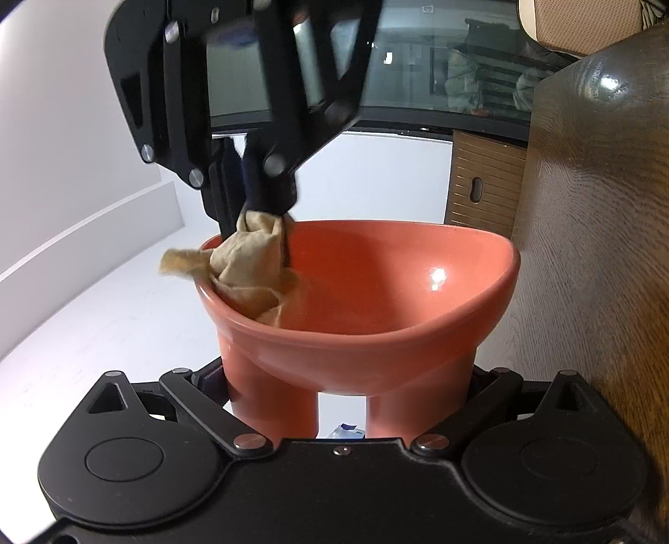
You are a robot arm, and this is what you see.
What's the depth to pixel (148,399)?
About 7.8 cm.
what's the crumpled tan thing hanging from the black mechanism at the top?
it looks like a piece of cloth.
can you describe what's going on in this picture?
a black gripper is holding a glossy orange-pink bowl with leg-like supports, while another black mechanical arm holds a crumpled tan cloth at the bowl's rim. there's a white surface and wall on the left, dark wood grain on the right, and a dark window or glass panel at the back.
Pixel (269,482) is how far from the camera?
About 4.3 cm.
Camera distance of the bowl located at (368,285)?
About 17.5 cm.
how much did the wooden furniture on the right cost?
i can't tell its price from a photo.
